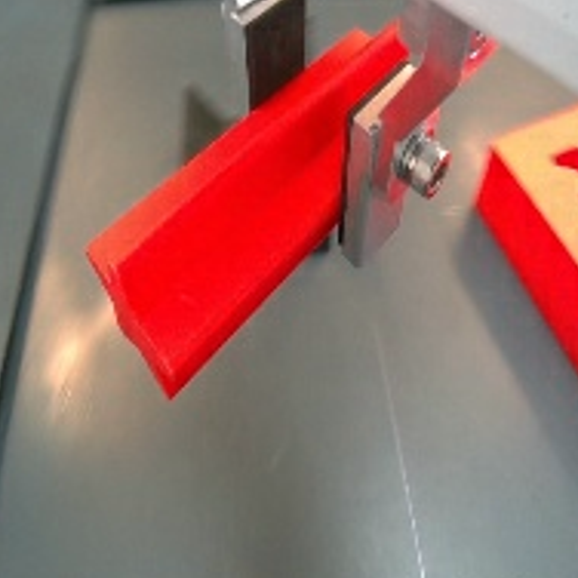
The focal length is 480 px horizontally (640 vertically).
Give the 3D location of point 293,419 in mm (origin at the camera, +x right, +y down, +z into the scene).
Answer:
(3, 61, 302)

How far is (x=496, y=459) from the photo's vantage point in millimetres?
288

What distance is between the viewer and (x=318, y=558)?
26.6cm

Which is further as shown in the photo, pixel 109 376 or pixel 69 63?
pixel 69 63

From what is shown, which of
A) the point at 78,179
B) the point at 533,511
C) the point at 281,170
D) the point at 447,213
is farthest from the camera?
the point at 78,179

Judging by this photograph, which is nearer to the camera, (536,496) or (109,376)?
(536,496)

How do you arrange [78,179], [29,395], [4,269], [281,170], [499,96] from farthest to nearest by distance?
[499,96] > [78,179] > [4,269] > [29,395] > [281,170]

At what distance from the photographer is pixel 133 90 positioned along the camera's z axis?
0.454 metres

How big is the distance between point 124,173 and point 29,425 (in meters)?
0.172

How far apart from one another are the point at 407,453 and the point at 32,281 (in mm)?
281

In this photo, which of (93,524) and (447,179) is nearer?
(93,524)

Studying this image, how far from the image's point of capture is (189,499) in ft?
0.924

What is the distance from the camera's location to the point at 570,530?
26.8 centimetres

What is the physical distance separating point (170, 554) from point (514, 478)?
0.202m

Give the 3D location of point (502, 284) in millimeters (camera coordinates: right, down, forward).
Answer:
(155, -3, 345)

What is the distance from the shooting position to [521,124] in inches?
16.61

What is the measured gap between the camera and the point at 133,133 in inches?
16.81

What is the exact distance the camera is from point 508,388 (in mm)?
308

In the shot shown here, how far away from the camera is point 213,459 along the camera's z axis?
29.2 centimetres

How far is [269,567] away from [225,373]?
0.095m

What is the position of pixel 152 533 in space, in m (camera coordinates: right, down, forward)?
(-0.077, 0.104, 0.273)

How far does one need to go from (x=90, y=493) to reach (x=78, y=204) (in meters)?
0.185

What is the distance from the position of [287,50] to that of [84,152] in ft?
1.070
